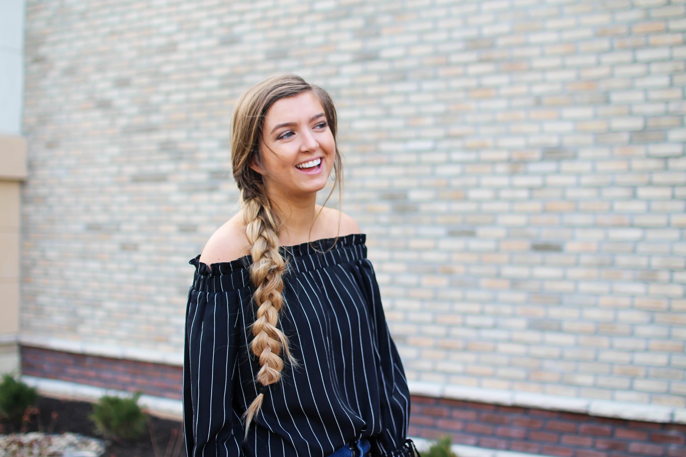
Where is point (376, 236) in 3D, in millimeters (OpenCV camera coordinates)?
(274, 67, 3807)

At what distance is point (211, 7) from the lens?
14.3 ft

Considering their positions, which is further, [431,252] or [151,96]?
[151,96]

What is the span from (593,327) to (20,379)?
5378 mm

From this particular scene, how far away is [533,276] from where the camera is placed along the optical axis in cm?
337

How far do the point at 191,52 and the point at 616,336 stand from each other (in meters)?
4.34

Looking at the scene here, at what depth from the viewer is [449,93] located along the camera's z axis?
3578 millimetres

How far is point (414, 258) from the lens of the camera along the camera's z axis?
3.70 metres

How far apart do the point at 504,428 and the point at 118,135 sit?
4.51 metres

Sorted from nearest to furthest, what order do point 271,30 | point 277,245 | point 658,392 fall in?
point 277,245 < point 658,392 < point 271,30

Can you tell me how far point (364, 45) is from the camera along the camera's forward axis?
150 inches

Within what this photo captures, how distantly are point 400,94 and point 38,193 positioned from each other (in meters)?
4.25

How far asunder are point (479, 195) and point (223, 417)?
2679 mm

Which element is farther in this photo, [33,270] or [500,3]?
[33,270]

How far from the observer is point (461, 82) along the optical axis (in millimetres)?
3539

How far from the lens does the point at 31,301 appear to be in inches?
207

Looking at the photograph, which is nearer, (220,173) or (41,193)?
(220,173)

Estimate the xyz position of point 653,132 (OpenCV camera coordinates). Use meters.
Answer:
(2.08, -0.64, 3.09)

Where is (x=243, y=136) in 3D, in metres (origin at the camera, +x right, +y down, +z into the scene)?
(-0.32, -0.30, 1.50)

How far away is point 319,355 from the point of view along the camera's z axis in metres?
1.49

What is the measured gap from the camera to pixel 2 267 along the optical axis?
5.20 m

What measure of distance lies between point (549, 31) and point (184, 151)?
10.9 ft

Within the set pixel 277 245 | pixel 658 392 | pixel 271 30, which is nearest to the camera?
pixel 277 245
